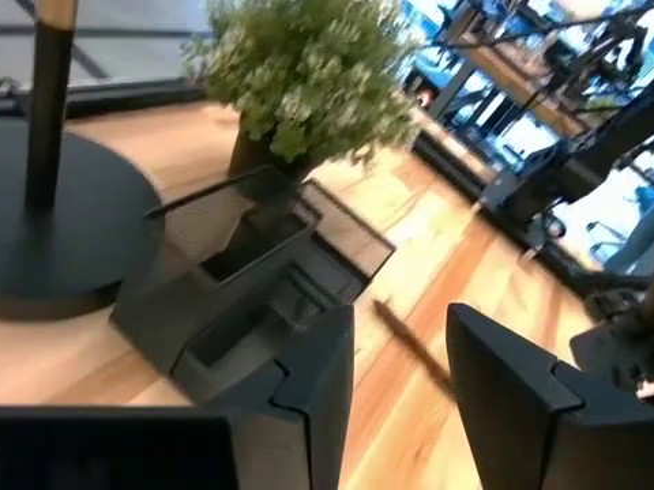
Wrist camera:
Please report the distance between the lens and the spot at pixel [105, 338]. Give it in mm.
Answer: About 280 mm
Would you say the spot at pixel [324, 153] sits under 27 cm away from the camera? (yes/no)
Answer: No
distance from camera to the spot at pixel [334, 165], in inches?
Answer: About 22.0 in
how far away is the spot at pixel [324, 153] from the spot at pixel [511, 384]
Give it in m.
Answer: About 0.290 m
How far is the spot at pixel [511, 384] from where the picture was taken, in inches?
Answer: About 2.7 in
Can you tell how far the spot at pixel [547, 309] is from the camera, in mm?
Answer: About 576 mm
